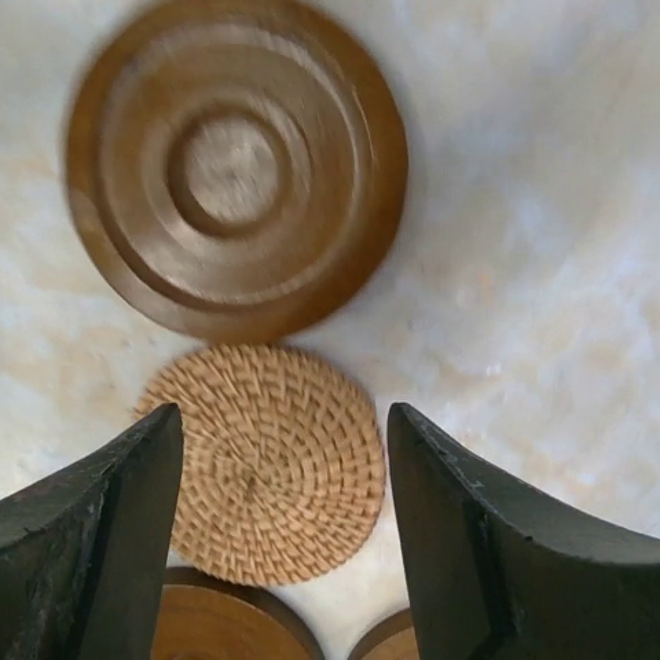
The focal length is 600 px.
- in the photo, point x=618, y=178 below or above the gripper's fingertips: above
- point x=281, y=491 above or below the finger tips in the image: below
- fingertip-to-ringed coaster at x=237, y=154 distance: 0.088 m
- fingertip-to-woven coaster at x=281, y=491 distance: 0.079 m
